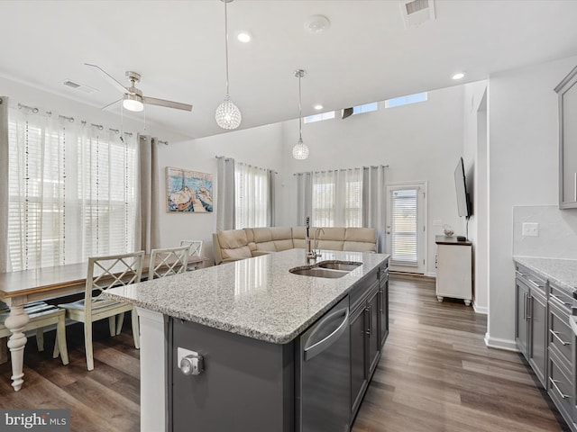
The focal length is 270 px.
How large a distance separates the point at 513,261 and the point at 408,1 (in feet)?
7.87

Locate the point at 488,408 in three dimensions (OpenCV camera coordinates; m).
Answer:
(1.34, 1.30, 1.81)

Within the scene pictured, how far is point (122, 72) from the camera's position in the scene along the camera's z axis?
8.58ft

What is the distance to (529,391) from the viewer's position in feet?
6.49

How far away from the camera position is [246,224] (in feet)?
20.2

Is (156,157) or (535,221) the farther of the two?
(156,157)

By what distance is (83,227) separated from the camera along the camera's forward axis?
10.8ft

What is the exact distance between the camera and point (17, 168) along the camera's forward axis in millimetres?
2785

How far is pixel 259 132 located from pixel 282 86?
3762 mm

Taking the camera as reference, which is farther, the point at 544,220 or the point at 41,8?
the point at 544,220

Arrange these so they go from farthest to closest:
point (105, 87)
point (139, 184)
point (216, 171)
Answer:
point (216, 171) → point (139, 184) → point (105, 87)

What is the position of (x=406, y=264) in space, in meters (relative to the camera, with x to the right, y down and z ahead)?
(2.62, 1.07, 5.97)

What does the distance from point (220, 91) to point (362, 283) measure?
8.50 ft

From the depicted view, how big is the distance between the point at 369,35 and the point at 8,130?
141 inches

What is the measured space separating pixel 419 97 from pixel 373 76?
13.1 ft

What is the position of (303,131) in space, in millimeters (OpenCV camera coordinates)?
(402, -2279, 7262)

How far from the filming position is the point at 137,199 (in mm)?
3855

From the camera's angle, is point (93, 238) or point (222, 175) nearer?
point (93, 238)

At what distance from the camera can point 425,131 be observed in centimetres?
582

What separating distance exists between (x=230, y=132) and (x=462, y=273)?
4910mm

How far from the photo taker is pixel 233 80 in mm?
2803

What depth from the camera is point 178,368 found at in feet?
3.78

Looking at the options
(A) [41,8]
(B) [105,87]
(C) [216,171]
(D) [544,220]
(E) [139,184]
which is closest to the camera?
(A) [41,8]
